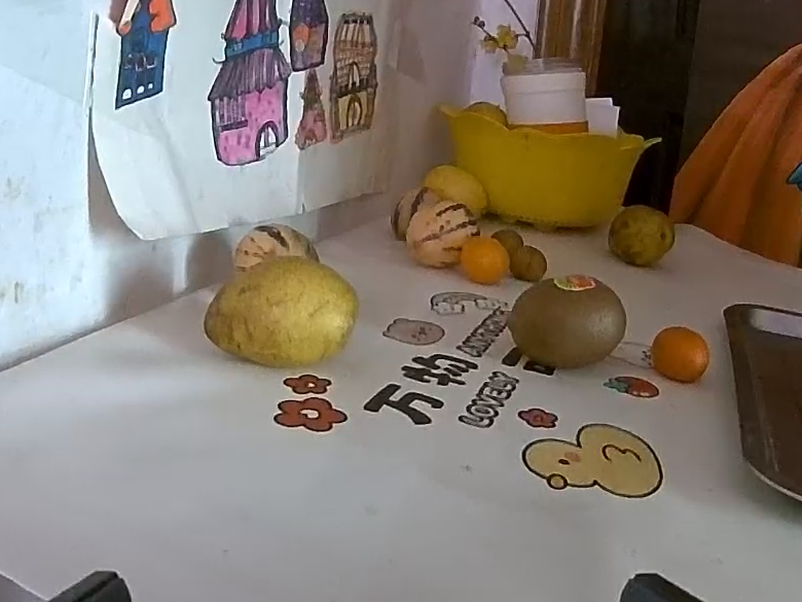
the large yellow-green fruit @ (x=285, y=310) is the destination; in depth from the camera, the yellow bowl @ (x=553, y=180) goes closer
Vertical direction of the large yellow-green fruit @ (x=285, y=310) from the yellow bowl @ (x=553, y=180) in the frame: down
Moving the yellow bowl @ (x=553, y=180) over to the large yellow-green fruit @ (x=285, y=310) requires a horizontal shift in the frame to the left.
toward the green fruit @ (x=639, y=236), the camera-relative depth direction for the large yellow-green fruit @ (x=285, y=310): farther
Since the green fruit @ (x=639, y=236) won't move, the large yellow-green fruit @ (x=285, y=310) must go to the right in the image to meet it.
